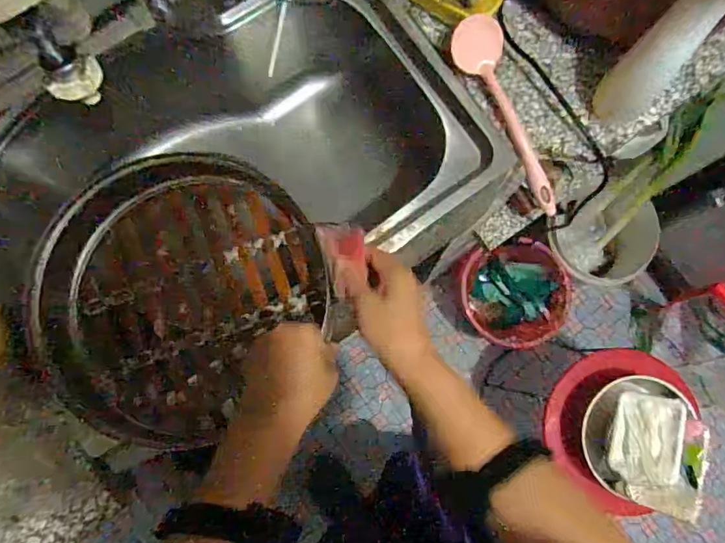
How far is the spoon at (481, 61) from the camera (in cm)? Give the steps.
Edge pixels: (482, 13), (547, 216)
Real span across the view ≈ 25.2 cm
Apparent span = √((547 − 482)² + (216 − 13)²) = 213 px
Focal length ≈ 500 px
Depth = focal length × real span / apparent span = 500 × 25.2 / 213 = 59.2 cm
